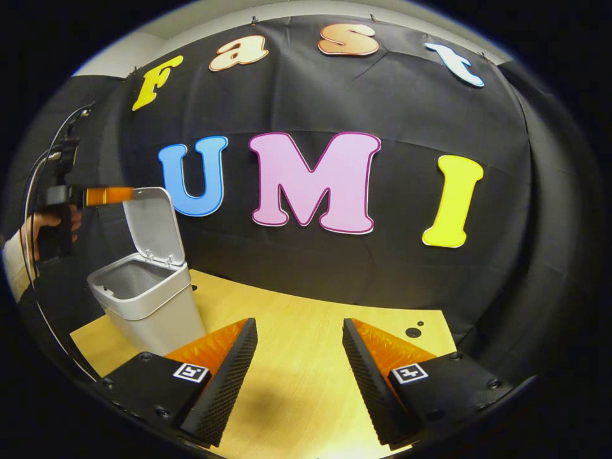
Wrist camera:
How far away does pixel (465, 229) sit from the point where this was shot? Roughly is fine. 19 inches from the camera.
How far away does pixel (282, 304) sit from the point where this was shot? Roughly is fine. 28 inches from the camera.
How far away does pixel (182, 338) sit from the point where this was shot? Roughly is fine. 14 inches from the camera.
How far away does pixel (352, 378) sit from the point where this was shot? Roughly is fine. 15 inches from the camera.
